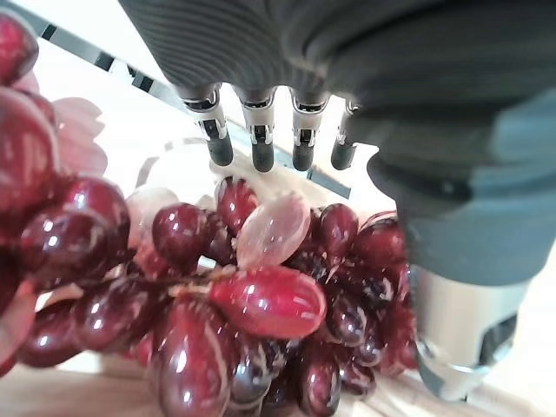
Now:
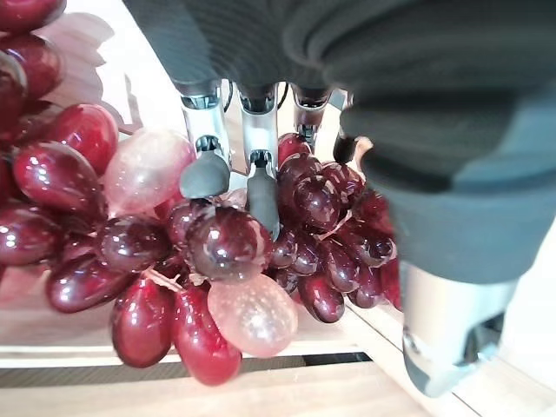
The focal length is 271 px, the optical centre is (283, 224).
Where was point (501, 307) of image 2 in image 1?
on the gripper
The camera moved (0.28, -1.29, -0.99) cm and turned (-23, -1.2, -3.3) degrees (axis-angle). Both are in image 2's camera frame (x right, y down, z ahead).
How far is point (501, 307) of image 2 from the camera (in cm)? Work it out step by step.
In image 1: it moves with the camera, so can't triangulate
Depth ~ 6.4 cm
